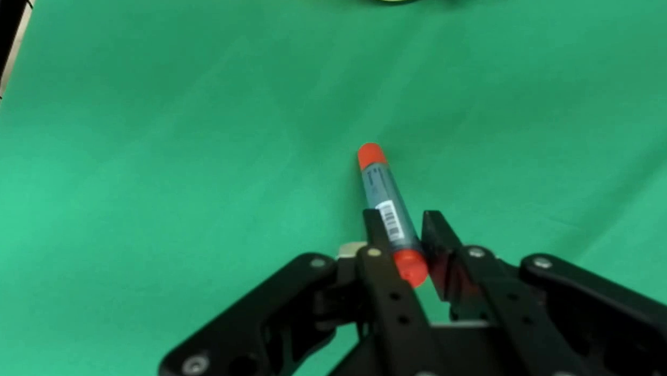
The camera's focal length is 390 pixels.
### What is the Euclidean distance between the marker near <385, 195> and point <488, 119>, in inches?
roughly 4.8 inches

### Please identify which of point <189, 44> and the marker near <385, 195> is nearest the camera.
Looks like the marker near <385, 195>.

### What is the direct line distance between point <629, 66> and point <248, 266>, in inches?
Estimated: 11.3 inches.

